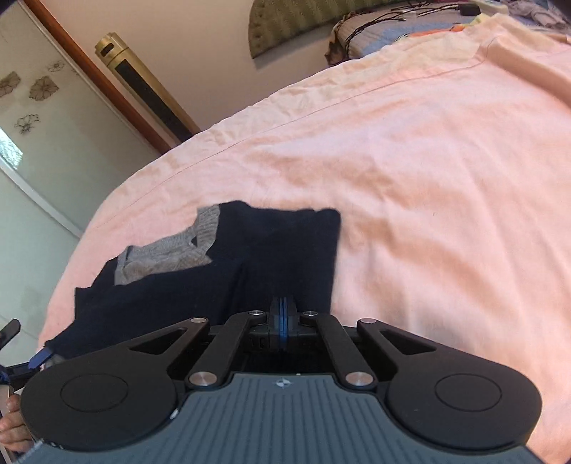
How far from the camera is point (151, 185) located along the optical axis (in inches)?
19.00

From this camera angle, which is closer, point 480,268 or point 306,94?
point 480,268

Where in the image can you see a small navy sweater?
(271, 257)

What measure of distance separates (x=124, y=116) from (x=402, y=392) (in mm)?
1645

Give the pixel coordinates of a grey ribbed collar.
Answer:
(167,255)

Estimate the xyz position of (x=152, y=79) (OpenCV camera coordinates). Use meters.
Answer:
(-0.568, -0.707, 0.919)

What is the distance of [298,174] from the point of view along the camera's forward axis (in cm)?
24.2

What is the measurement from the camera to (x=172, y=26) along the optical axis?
2.770 ft

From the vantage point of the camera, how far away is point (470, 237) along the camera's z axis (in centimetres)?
12.4

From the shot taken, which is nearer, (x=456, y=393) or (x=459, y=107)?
(x=456, y=393)

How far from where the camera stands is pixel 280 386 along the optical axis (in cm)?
5.6

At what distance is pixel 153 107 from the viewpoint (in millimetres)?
983

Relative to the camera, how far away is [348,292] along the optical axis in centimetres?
14.9

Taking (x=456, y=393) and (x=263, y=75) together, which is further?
(x=263, y=75)

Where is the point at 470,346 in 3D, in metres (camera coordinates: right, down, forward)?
(0.089, 0.049, 0.094)

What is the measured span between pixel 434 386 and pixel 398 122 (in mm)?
230

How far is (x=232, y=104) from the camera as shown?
46.88 inches

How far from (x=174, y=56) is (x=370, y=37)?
3.033 feet

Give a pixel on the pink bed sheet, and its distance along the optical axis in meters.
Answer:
[428, 150], 0.176 meters

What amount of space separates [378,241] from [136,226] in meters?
0.389
